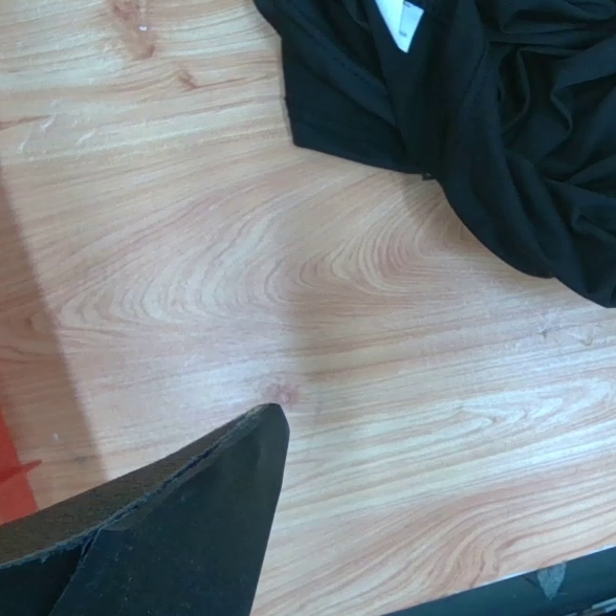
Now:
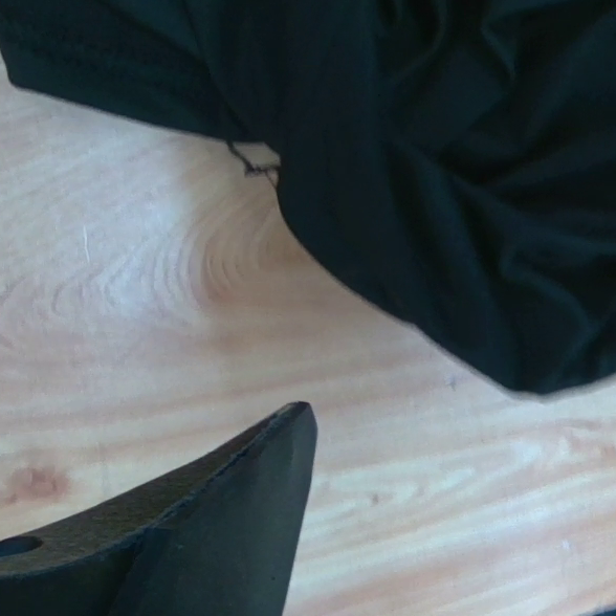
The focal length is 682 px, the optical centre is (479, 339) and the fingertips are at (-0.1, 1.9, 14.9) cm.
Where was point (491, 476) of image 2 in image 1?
[575, 406]
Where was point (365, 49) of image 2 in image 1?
[492, 104]
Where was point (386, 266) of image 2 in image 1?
[508, 219]
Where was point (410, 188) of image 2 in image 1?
[519, 177]
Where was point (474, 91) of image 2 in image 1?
[549, 134]
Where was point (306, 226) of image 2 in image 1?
[461, 204]
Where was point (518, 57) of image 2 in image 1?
[572, 112]
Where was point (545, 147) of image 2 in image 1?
[593, 161]
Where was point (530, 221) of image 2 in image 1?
[589, 193]
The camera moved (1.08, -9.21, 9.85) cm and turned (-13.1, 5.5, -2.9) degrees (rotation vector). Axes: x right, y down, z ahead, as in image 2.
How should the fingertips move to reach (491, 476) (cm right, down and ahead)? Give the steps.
Same point in image 1: (575, 406)
Lens distortion: small
With the camera's turn undone = (575, 406) rotated by (13.1, -5.5, 2.9) degrees = (509, 252)
Shift in y = 252 - 476 = -224 px
Pixels from centre = 252 - 339 = -87 px
Depth = (focal length * move down - pixels from centre * move ahead) / shift = (682 * (-9.21) - (-87) * 9.85) / (-224) = (-6281.22 - (-856.95)) / (-224) = -5424.27 / (-224) = 24.2 cm
Right of the camera = (x - centre x) * depth / focal length = (491 - 479) * 24.2 / 682 = 0.4 cm
Down from the camera = (y - centre y) * depth / focal length = (476 - 339) * 24.2 / 682 = 4.9 cm
From the fingertips = (right, down, depth) - fingertips = (0.4, 4.9, 24.2) - (-0.1, 1.9, 14.9) = (0.5, 3.0, 9.3) cm
Between the fingers? no
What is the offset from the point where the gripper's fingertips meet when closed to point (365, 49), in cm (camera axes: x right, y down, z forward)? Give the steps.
Same point in image 1: (492, 104)
Lens distortion: small
With the camera's turn undone = (492, 104) rotated by (13.1, -5.5, 2.9) degrees = (441, -90)
Shift in y = -90 - 49 = -139 px
Pixels from centre = -90 - 339 = -429 px
Depth = (focal length * move down - pixels from centre * move ahead) / shift = (682 * (-9.21) - (-429) * 9.85) / (-139) = (-6281.22 - (-4225.65)) / (-139) = -2055.57 / (-139) = 14.8 cm
Right of the camera = (x - centre x) * depth / focal length = (365 - 479) * 14.8 / 682 = -2.5 cm
Down from the camera = (y - centre y) * depth / focal length = (49 - 339) * 14.8 / 682 = -6.3 cm
From the fingertips = (right, down, depth) - fingertips = (-2.5, -6.3, 14.8) - (-0.1, 1.9, 14.9) = (-2.4, -8.2, -0.1) cm
Between the fingers? no
